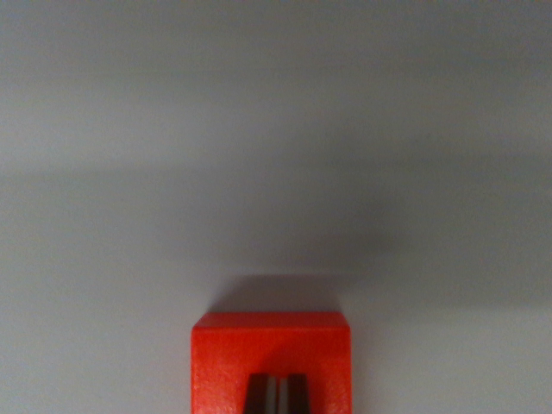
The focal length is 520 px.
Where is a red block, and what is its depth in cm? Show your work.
Location: (235, 345)
Edges: (191, 363), (350, 363)
Size in the image = 350 - 191 = 159 px
Actual size: about 4.3 cm
Depth = focal length * actual size / size in the image = 520 * 4.3 / 159 = 14.1 cm
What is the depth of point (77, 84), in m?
0.164
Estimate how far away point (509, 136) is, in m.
0.163
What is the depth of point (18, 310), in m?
0.165
